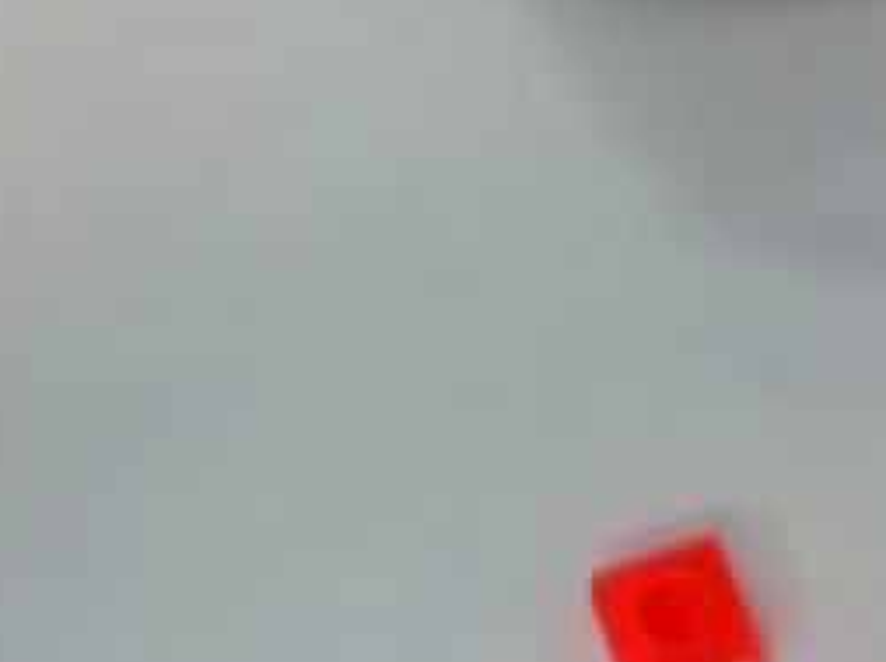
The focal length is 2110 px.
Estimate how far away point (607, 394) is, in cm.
24.6
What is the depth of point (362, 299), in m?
0.251
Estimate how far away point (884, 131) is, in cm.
24.7
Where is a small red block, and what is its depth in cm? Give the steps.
Position in the image: (674, 611)
Edges: (611, 647), (744, 601)
Apparent size = sqrt((744 - 611)^2 + (647 - 601)^2) = 141 px
Real size ≈ 1.5 cm
Distance from the camera = focal length * real size / apparent size = 2110 * 1.5 / 141 = 22.4 cm
